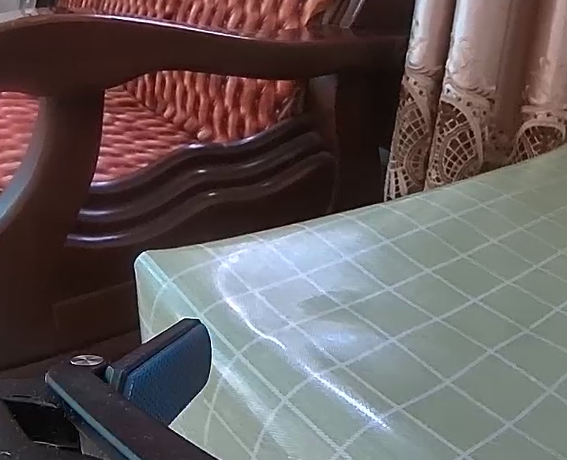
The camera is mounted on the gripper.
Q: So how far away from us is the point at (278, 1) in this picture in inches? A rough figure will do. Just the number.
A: 33
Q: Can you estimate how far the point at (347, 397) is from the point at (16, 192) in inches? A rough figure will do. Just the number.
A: 18
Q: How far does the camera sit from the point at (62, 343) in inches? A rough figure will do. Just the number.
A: 25
